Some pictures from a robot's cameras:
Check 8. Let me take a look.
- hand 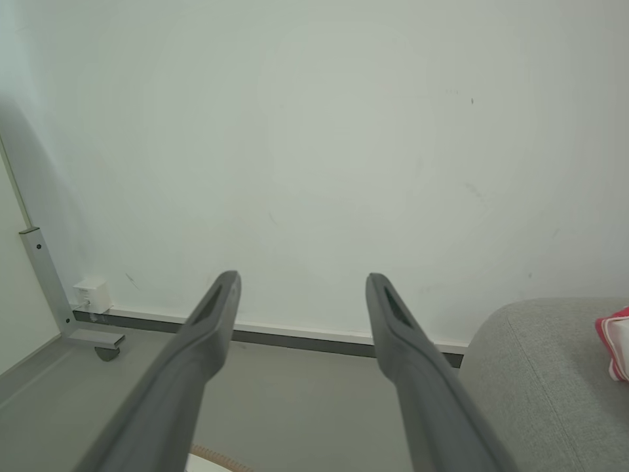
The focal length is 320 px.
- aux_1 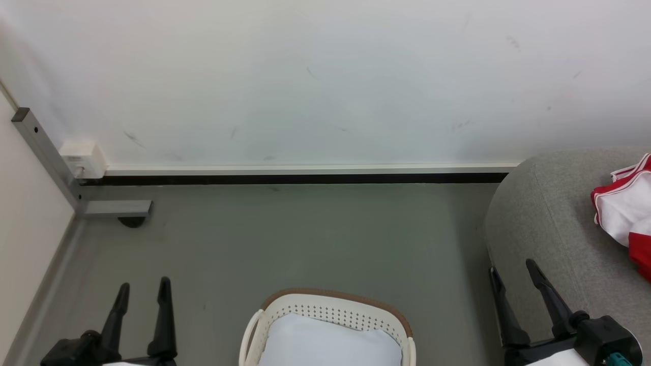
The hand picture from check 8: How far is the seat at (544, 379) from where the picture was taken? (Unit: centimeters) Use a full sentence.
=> The seat at (544, 379) has a depth from the camera of 31.5 cm.
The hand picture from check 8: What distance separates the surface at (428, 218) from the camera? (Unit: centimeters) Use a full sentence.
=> From the lens, the surface at (428, 218) is about 66.6 cm away.
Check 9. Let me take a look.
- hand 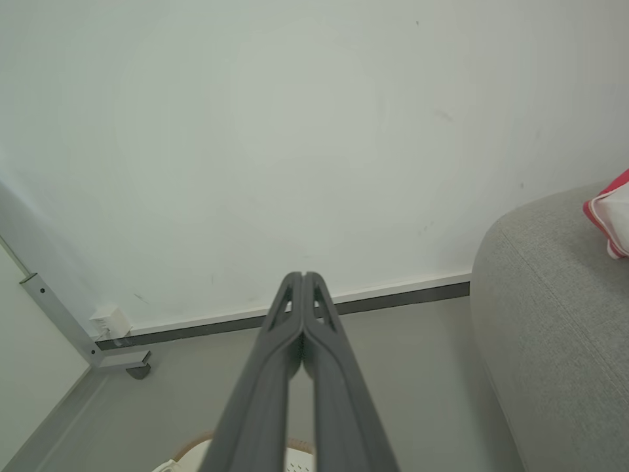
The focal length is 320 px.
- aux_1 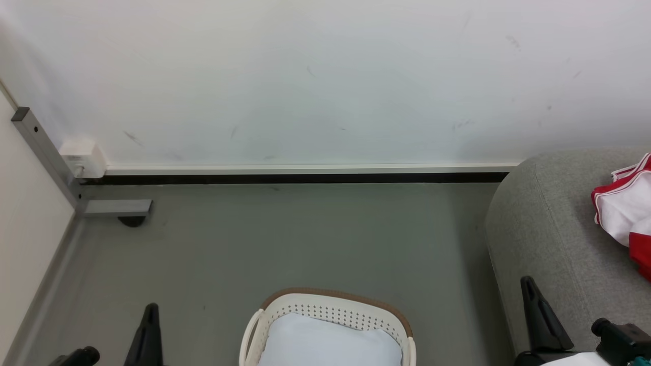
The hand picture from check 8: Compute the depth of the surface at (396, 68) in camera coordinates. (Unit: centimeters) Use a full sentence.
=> The surface at (396, 68) is at a depth of 59.1 cm.
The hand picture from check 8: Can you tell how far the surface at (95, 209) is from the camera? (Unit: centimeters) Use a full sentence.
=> The scene depth at the surface at (95, 209) is 86.7 cm.
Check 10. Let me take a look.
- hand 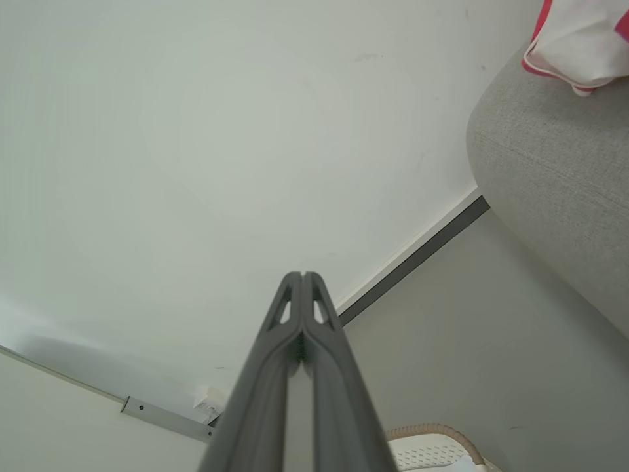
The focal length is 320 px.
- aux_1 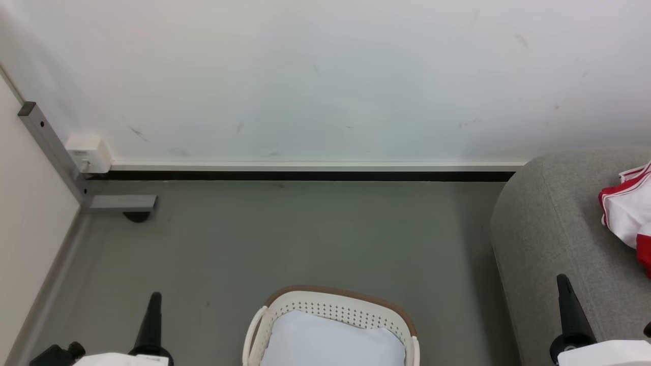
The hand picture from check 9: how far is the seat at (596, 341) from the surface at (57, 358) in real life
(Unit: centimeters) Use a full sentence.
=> The distance of the surface at (57, 358) from the seat at (596, 341) is about 107.1 cm.
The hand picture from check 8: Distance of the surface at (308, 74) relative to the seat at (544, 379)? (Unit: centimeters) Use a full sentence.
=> distance from the seat at (544, 379) to the surface at (308, 74) is roughly 60.3 cm
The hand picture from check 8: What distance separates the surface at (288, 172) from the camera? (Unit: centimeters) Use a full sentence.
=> The surface at (288, 172) appears at a camera distance of 70.4 cm.
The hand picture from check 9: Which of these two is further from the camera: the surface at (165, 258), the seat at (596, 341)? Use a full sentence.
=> Given the surface at (165, 258) and the seat at (596, 341), the farther one from the lens is the surface at (165, 258).
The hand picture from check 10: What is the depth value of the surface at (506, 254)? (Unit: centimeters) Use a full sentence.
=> The estimated depth of the surface at (506, 254) from the camera is 64.2 cm.
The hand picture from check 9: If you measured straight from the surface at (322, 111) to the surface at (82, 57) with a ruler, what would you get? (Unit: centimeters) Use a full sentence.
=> The surface at (82, 57) lies at a distance from the surface at (322, 111) of about 49.5 cm.
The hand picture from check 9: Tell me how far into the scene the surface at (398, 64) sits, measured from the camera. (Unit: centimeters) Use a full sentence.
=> The surface at (398, 64) lies at roughly 58.7 cm from the camera.
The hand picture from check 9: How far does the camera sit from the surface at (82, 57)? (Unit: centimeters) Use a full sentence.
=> The z-distance from the camera to the surface at (82, 57) is 64.7 cm.
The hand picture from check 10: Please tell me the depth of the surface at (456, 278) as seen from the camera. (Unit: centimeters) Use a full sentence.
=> The distance from the camera to the surface at (456, 278) is 70.4 cm.
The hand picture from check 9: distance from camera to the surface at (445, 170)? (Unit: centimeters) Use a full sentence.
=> From where the picture was taken, the surface at (445, 170) is about 65.7 cm away.
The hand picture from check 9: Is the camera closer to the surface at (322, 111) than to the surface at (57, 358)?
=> Yes.
